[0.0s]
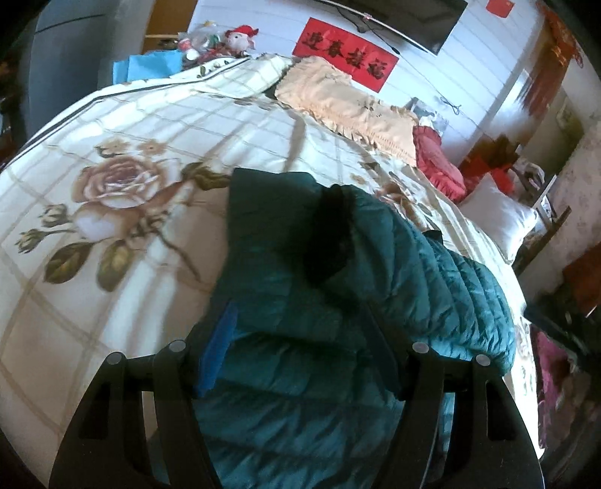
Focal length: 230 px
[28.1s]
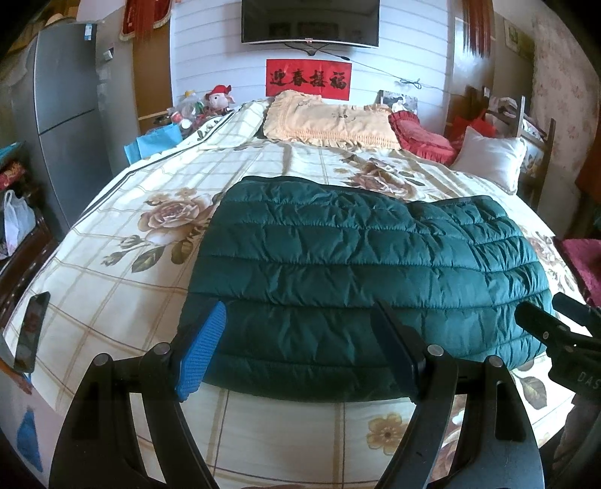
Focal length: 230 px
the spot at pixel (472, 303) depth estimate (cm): 16.3
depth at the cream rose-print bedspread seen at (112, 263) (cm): 29.8
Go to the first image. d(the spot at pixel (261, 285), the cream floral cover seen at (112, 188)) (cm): 23.5
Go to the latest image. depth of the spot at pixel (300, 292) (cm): 17.6
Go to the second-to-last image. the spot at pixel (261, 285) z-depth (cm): 17.1
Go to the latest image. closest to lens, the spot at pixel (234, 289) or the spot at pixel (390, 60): spot at pixel (234, 289)
